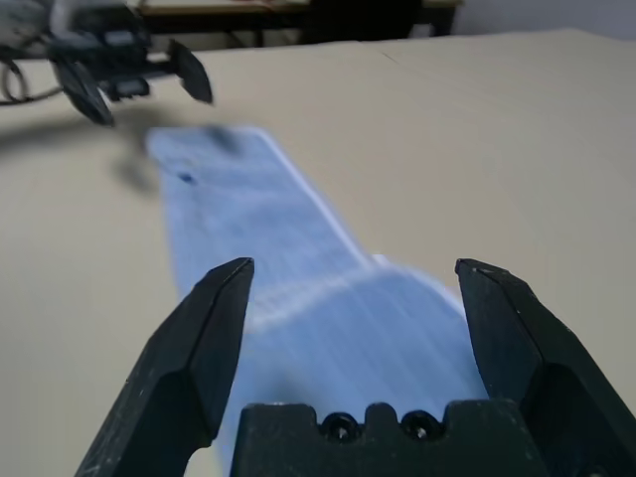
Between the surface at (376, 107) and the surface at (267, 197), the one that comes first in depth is the surface at (267, 197).
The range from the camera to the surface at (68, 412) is 6.7 inches.
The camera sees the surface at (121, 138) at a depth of 14.6 inches.
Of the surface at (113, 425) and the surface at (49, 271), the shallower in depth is the surface at (113, 425).
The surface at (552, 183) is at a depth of 14.0 inches.
